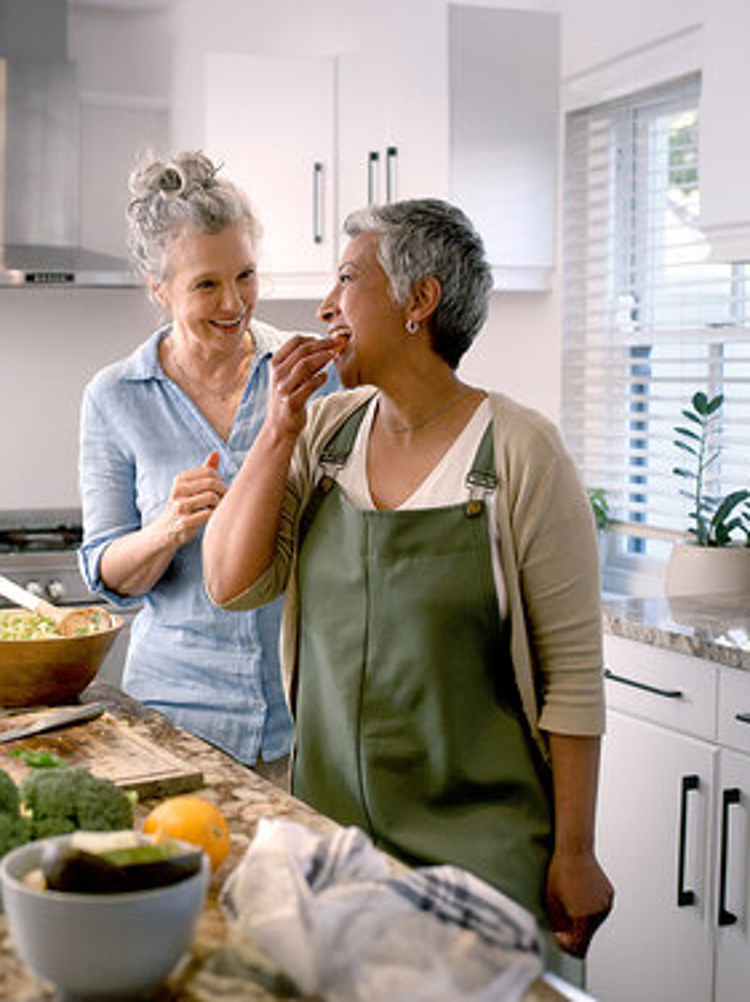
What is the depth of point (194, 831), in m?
1.27
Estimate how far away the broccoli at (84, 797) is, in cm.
124.8
